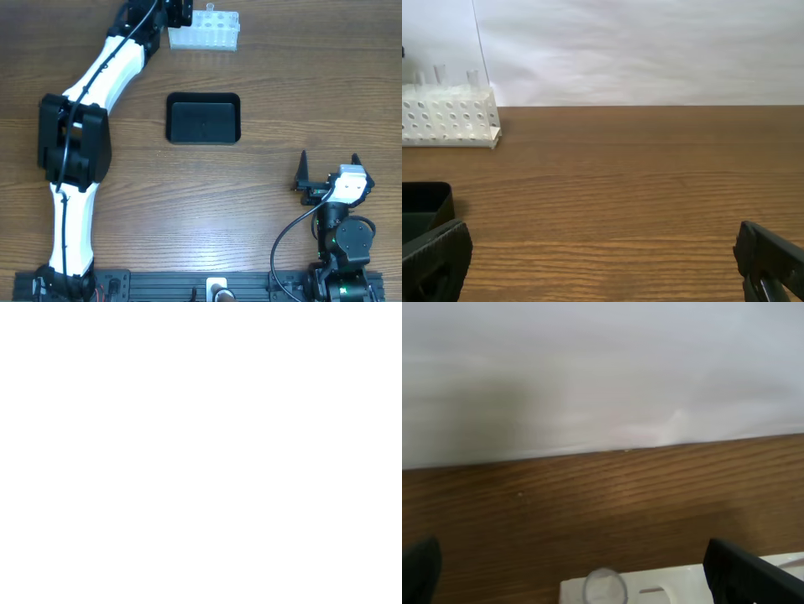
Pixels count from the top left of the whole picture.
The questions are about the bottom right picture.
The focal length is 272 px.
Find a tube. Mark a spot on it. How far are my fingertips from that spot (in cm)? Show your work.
Where the fingertips would meet: at (571, 553), depth ~ 9.7 cm
Tube: at (605, 588), depth ~ 21.3 cm
Ahead = object depth - fingertip depth = 21.3 - 9.7 = 11.6 cm
Right of the fingertips ~ 2.7 cm
Down from the fingertips ~ 7.0 cm
Straight-line distance = sqrt(ahead**2 + right**2 + down**2) = sqrt(11.6**2 + 2.7**2 + 7.0**2) = 13.8 cm
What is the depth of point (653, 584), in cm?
21.5
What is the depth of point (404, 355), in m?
0.169
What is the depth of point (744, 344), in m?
0.198
